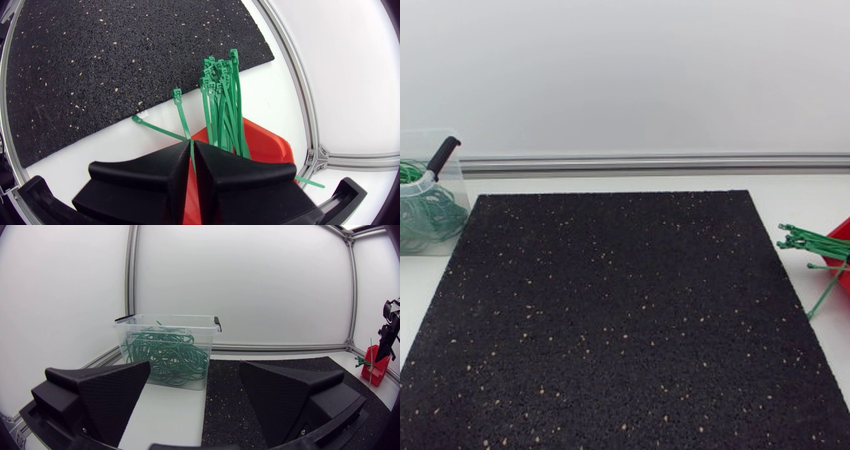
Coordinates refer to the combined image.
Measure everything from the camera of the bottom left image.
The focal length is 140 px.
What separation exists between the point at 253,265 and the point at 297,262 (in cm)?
25.2

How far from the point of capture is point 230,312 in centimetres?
60.5

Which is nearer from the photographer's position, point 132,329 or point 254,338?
point 132,329

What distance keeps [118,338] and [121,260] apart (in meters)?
0.395

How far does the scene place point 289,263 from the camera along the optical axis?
1.691 ft

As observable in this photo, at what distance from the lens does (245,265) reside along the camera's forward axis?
21.75 inches

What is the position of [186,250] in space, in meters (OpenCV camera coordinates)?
(-0.034, -0.342, 0.568)

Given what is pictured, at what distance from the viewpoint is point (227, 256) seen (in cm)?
55.4

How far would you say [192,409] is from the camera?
28.1 centimetres

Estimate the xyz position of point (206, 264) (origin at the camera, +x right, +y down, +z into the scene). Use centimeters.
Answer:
(5.4, -27.3, 57.2)

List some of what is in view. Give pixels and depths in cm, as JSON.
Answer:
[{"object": "bin", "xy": [128, 325], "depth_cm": 32.1}]

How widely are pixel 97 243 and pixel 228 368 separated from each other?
0.638 meters

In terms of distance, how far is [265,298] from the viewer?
1.874 feet

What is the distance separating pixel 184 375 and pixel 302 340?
2.096 ft

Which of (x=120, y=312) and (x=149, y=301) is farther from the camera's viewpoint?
(x=149, y=301)

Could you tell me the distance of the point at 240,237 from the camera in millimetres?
524

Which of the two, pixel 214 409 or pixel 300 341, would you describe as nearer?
pixel 214 409

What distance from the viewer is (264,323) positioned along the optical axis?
0.594 metres
